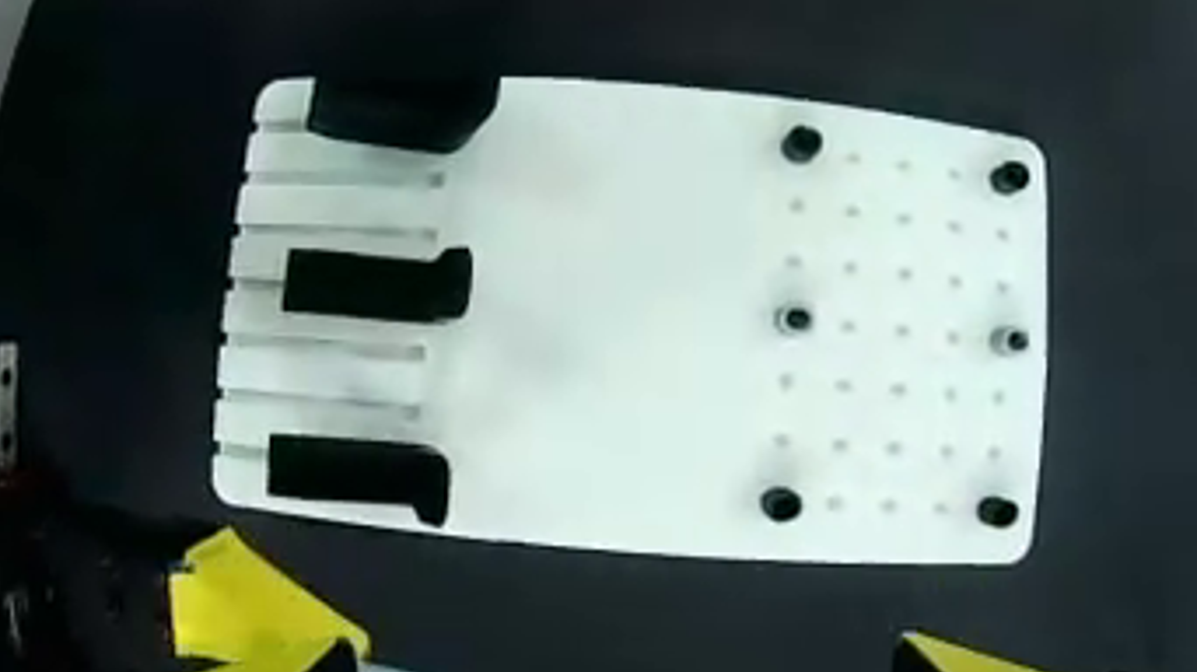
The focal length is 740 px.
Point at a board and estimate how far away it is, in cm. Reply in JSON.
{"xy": [624, 327], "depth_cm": 23.9}
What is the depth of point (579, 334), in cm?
23.8
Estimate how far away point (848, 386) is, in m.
0.241
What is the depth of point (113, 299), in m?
0.240
